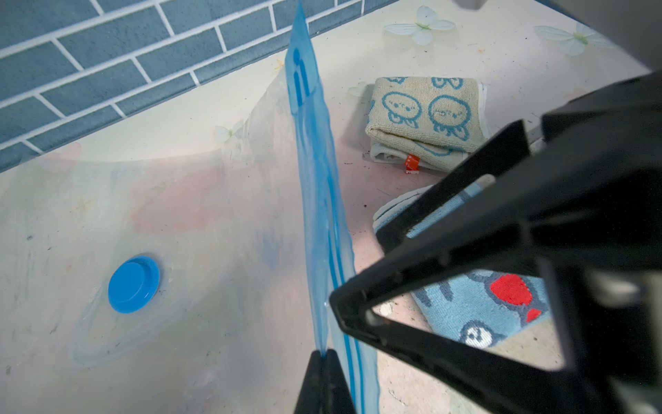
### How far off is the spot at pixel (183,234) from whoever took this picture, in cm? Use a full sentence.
The estimated depth of the spot at pixel (183,234) from the camera is 25.4 centimeters.

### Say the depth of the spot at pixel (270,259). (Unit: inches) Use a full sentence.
In this image, the depth of the spot at pixel (270,259) is roughly 9.4 inches.

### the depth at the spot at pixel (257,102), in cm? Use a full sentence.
The spot at pixel (257,102) sits 33.4 centimeters from the camera.

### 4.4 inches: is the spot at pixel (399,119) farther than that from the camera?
Yes.

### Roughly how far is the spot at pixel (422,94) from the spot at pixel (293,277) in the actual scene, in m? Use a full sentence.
A straight line from the spot at pixel (422,94) to the spot at pixel (293,277) would be 0.255 meters long.

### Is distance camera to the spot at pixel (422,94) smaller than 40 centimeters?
Yes.

